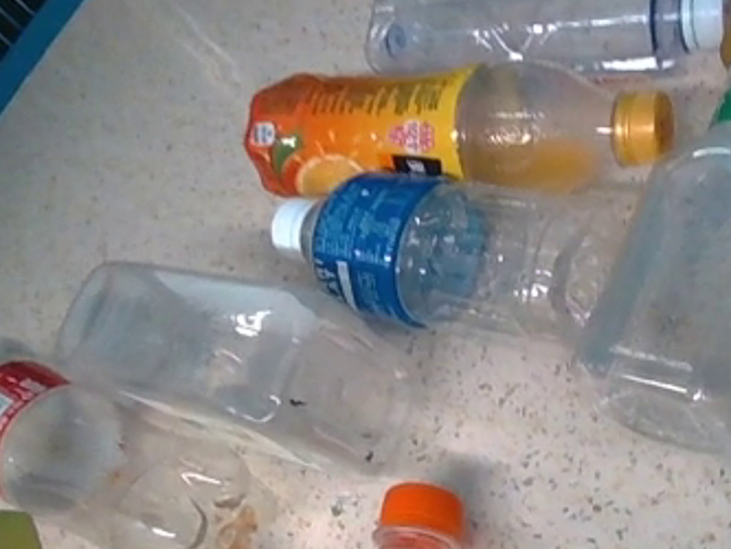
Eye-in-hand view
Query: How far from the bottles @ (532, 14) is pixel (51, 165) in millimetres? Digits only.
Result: 377
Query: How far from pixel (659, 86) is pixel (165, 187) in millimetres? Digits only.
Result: 304
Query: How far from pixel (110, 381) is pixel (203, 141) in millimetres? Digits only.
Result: 230
